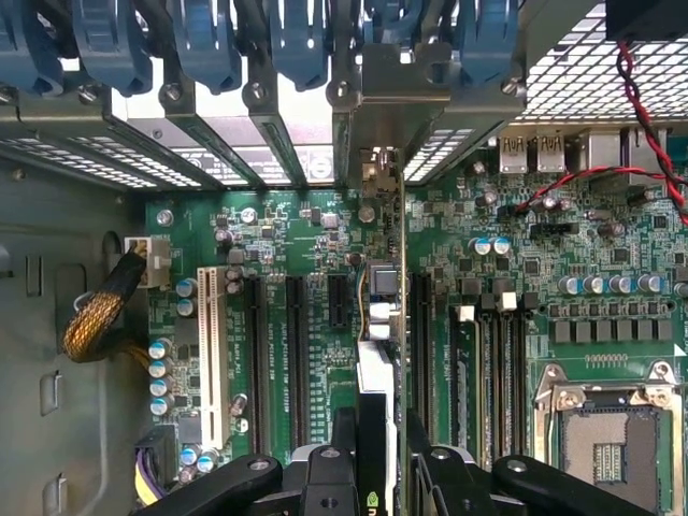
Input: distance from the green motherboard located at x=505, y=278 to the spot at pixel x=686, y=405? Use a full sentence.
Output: The Euclidean distance from the green motherboard located at x=505, y=278 to the spot at pixel x=686, y=405 measures 4.5 in.
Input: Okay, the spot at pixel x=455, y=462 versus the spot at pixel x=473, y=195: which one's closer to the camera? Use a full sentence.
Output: Depth-wise, of the spot at pixel x=455, y=462 and the spot at pixel x=473, y=195, the nearer is the spot at pixel x=455, y=462.
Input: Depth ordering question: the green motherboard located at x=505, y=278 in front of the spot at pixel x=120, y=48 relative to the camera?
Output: No.
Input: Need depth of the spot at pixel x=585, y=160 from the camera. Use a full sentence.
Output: In camera coordinates, the spot at pixel x=585, y=160 has a depth of 7.4 in.
